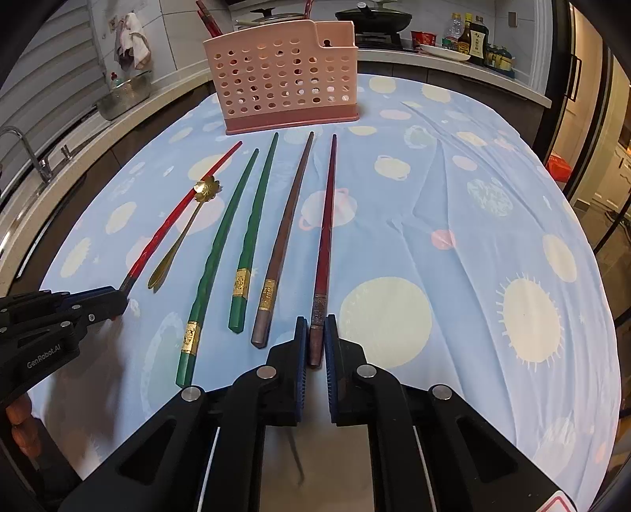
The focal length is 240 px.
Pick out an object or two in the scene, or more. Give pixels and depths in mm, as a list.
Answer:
- brown chopstick (283, 244): 160 mm
- tablecloth (473, 236): 153 mm
- dark red chopstick (327, 236): 162 mm
- gold spoon (181, 236): 178 mm
- utensil holder (283, 78): 228 mm

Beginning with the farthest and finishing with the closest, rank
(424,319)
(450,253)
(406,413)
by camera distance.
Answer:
(450,253) > (424,319) > (406,413)

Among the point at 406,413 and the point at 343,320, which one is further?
the point at 343,320

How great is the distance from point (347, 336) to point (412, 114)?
33.6 centimetres

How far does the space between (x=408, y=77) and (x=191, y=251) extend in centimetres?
84.2

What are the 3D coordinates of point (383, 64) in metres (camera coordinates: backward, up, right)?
(-0.571, 0.651, 0.215)

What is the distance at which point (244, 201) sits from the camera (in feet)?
0.634

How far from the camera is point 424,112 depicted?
11.74 inches

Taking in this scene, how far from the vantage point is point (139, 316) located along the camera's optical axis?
0.138 meters

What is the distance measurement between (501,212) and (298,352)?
0.202 metres

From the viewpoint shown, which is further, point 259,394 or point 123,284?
point 123,284

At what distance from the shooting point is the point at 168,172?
25.0 centimetres

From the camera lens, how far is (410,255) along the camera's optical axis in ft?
0.488

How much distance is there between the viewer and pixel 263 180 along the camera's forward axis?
0.206m

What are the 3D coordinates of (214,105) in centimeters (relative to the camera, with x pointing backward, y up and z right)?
(-40.8, 34.0, -21.8)

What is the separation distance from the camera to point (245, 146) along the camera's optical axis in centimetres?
25.8

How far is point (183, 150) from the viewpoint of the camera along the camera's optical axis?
0.927ft

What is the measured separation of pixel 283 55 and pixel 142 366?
0.325 m
